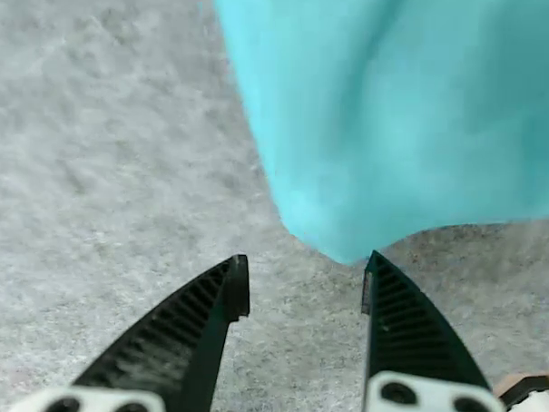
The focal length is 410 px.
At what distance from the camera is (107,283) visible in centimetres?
21.0

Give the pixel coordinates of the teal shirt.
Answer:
[393, 123]

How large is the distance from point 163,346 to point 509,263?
178 millimetres

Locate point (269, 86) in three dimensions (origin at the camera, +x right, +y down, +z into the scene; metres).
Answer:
(-0.002, -0.043, 0.147)

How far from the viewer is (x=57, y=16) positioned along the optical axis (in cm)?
14.0

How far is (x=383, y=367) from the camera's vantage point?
85 mm

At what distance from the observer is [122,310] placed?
0.725ft

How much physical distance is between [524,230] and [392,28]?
11.6 cm

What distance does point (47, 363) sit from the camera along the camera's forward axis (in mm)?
247

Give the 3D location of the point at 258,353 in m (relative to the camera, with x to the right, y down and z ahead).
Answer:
(-0.010, 0.085, 0.241)

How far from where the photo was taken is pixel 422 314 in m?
0.10

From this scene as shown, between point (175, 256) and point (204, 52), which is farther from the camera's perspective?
point (175, 256)

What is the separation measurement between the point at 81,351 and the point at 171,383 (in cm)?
19.2

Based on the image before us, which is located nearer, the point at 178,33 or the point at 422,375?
the point at 422,375

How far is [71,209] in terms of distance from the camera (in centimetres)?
18.4

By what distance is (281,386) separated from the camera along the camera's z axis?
0.850 feet

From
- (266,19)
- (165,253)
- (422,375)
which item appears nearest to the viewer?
(422,375)

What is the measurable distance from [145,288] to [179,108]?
3.95 inches
